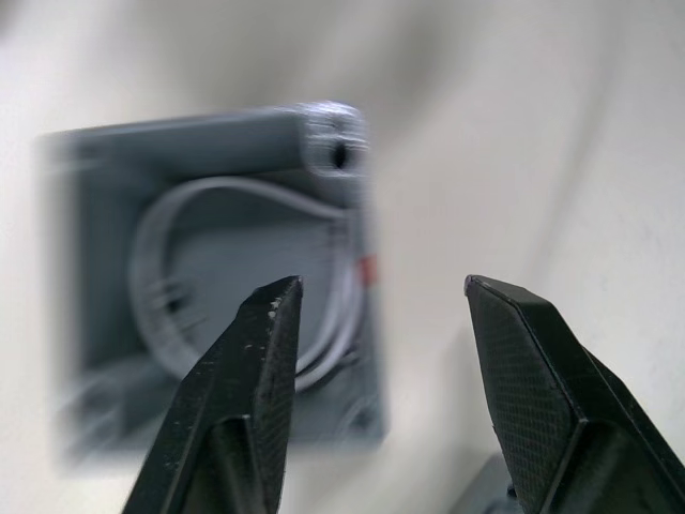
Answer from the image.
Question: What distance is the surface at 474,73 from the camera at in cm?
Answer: 13.3 centimeters

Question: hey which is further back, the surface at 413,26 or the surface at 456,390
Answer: the surface at 413,26

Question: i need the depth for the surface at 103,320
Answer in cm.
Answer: 10.4 centimeters

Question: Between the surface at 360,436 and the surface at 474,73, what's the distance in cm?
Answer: 11.3 centimeters

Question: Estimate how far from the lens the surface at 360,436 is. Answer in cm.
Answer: 10.2 centimeters

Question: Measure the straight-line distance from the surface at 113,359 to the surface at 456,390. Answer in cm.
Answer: 8.8 centimeters

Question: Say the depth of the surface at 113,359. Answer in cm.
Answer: 10.5 centimeters

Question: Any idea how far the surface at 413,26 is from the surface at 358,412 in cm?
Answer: 12.1 centimeters

